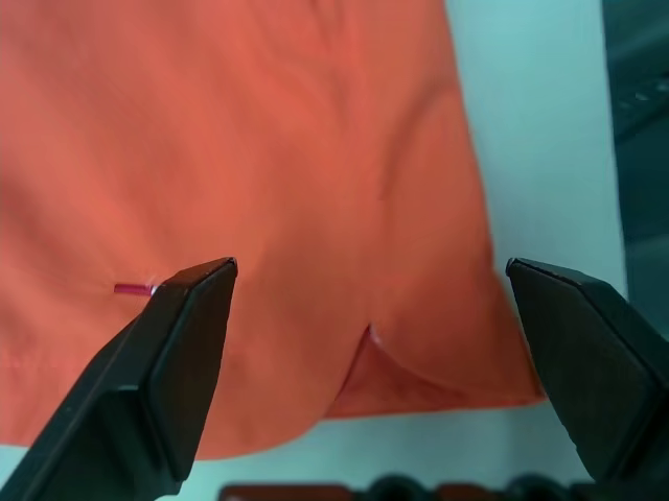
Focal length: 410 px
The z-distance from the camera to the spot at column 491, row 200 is 11 centimeters.
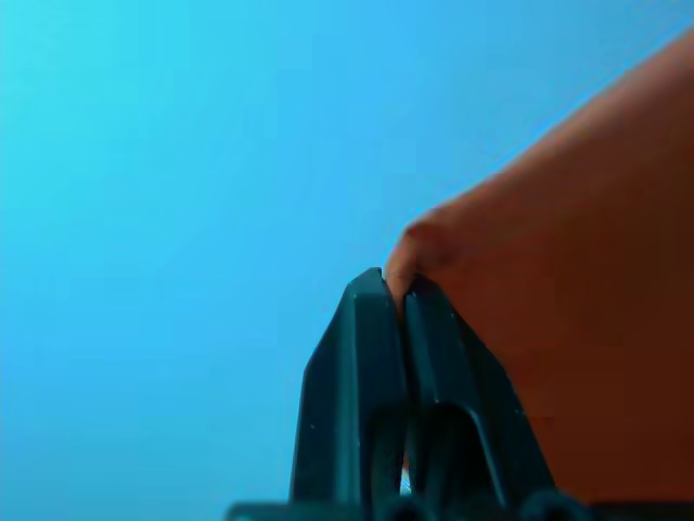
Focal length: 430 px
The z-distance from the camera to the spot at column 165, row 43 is 50 centimeters.
